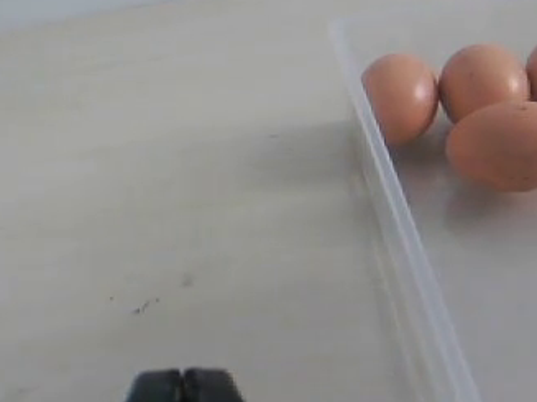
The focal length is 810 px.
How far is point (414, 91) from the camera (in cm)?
40.2
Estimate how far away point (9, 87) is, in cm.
58.2
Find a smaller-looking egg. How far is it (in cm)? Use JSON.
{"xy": [399, 86], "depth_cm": 40.2}
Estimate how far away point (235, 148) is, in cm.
46.3
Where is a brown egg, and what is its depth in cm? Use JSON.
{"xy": [516, 145], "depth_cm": 36.0}
